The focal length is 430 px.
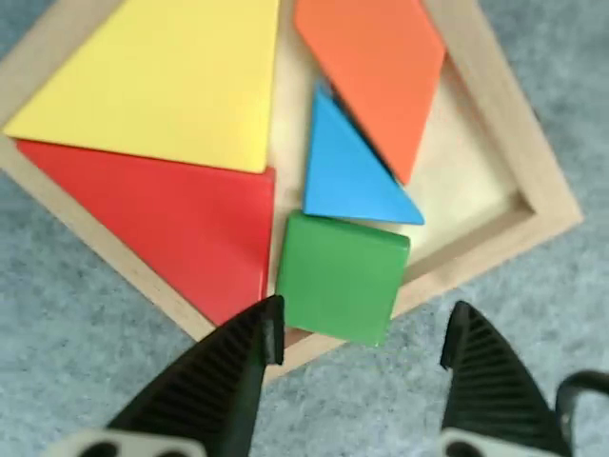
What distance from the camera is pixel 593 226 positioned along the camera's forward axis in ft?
0.42

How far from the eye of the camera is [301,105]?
0.370 feet

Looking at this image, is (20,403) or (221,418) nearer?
(221,418)

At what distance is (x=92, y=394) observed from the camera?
174mm

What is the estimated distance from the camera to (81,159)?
11.5 centimetres

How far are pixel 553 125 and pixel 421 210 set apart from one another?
0.134 feet

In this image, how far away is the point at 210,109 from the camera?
10.6 cm

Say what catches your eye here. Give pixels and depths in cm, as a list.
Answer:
- red triangle (181, 223): 12.3 cm
- glossy green square (343, 275): 12.6 cm
- square wooden tray (533, 185): 11.5 cm

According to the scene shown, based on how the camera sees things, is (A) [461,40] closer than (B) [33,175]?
Yes

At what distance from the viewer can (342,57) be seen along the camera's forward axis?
99 mm

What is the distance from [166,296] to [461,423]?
0.313 feet

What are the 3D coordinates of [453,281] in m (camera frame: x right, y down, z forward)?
(0.042, 0.016, 0.131)

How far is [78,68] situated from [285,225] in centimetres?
6.5

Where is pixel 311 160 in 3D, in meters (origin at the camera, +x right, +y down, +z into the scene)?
(-0.001, -0.018, 0.112)

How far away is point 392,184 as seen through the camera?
0.12 m

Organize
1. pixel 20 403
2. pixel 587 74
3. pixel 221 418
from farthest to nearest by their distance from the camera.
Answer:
pixel 20 403 > pixel 587 74 > pixel 221 418

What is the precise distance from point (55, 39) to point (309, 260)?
0.08 m

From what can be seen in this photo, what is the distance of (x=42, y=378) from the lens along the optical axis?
17.0 cm
